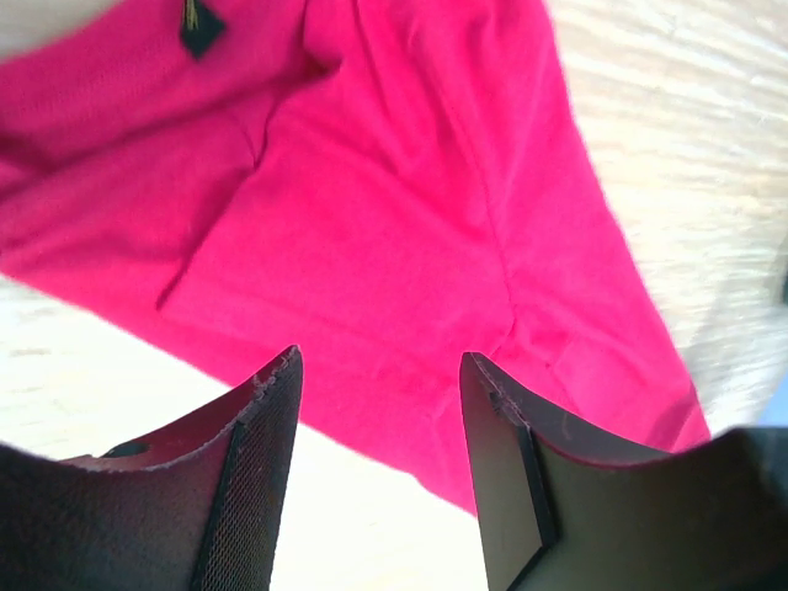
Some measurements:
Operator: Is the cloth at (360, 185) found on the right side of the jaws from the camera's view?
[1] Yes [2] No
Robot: [2] No
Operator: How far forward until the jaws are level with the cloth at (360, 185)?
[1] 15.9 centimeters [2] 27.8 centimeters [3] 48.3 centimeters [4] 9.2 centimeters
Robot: [4] 9.2 centimeters
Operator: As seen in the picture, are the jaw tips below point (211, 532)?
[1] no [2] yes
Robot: [1] no
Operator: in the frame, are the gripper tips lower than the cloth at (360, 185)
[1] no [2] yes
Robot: [2] yes
